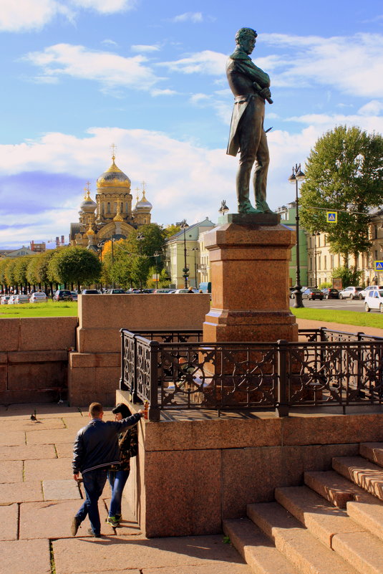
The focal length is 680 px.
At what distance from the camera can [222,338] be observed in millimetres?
7617

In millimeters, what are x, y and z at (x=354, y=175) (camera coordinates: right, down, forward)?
(16991, -11676, 71125)

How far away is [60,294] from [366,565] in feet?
199

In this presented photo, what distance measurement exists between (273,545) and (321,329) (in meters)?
4.14

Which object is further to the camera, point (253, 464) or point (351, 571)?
point (253, 464)

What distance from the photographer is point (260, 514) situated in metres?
6.08

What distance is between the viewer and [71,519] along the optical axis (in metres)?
6.66

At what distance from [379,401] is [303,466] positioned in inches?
43.2

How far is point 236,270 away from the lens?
7730mm

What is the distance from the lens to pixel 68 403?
13.2 metres

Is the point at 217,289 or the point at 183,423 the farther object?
the point at 217,289

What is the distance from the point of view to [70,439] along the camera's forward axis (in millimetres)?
9812

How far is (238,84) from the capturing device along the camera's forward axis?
26.7 feet

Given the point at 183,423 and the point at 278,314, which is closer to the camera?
the point at 183,423

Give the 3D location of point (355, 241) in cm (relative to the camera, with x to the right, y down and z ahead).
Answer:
(1758, -484, 7294)

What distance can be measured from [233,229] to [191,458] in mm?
2670

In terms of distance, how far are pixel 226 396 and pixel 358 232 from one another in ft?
224

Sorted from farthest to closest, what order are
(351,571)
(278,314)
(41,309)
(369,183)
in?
1. (369,183)
2. (41,309)
3. (278,314)
4. (351,571)

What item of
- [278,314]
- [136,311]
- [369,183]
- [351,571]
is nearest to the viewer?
[351,571]

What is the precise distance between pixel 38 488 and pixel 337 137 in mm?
67334

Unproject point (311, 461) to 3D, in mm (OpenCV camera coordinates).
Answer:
(1155, 1671, 6535)

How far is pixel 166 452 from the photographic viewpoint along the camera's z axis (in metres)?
6.26

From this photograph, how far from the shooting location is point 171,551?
593 centimetres
